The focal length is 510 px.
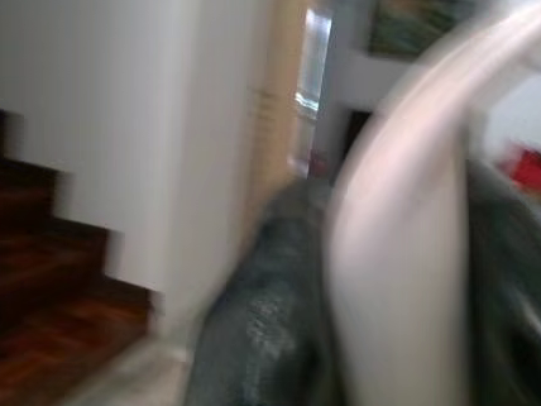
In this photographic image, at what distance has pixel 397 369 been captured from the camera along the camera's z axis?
65 millimetres

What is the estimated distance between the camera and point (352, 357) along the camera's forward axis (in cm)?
6.7

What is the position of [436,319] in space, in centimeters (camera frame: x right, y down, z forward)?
(2.1, 1.4, 6.3)

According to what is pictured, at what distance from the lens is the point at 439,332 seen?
6.3 centimetres

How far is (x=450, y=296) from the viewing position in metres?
0.063

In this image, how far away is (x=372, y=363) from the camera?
66 millimetres

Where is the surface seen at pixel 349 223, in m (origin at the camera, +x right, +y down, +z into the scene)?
(0.010, 0.002, 0.063)

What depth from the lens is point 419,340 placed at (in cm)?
6.3

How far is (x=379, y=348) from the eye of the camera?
65 millimetres

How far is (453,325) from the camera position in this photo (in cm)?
6.3

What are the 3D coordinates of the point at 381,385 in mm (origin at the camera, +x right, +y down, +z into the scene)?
(14, 23, 66)

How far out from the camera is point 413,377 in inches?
2.53
